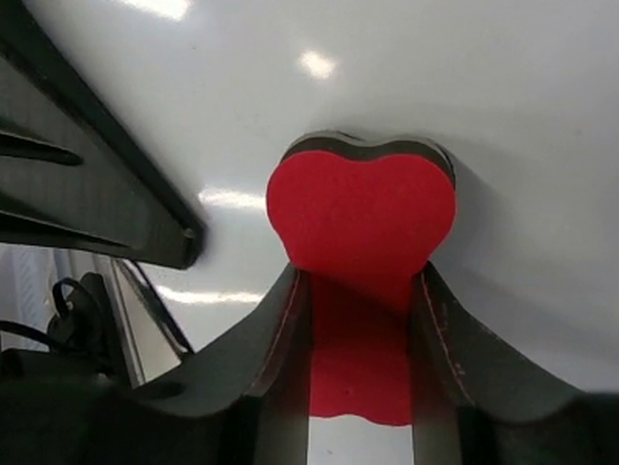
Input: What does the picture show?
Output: Dark gripper fingers are around a red-topped object with curved ends against a shiny white surface, with dark equipment and a cable at the left.
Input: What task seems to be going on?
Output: The gripper seems to be grasping a red-topped object or placing it on the surface.
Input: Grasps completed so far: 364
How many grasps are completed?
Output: 364 grasps
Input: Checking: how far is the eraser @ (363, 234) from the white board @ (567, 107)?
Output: 5.2 centimetres
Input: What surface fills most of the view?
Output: A glossy white surface
